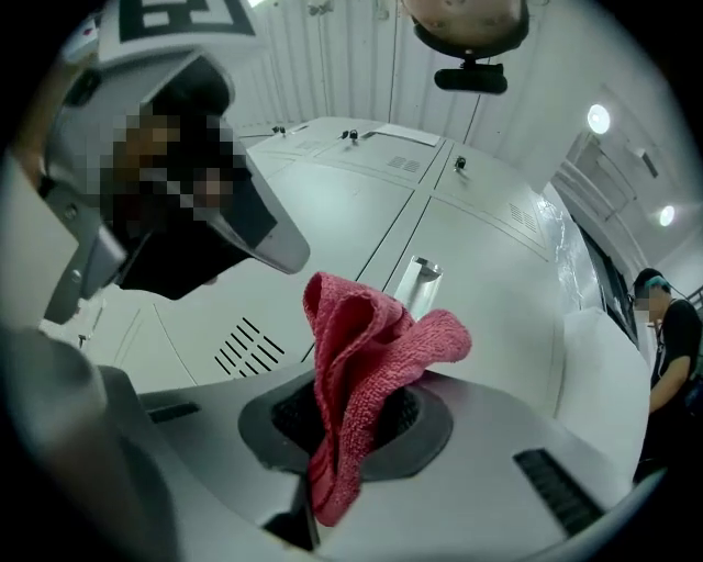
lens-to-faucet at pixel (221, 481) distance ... No faucet in view
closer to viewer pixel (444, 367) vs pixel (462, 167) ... Pixel (444, 367)
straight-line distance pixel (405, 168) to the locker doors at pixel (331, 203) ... 183 millimeters
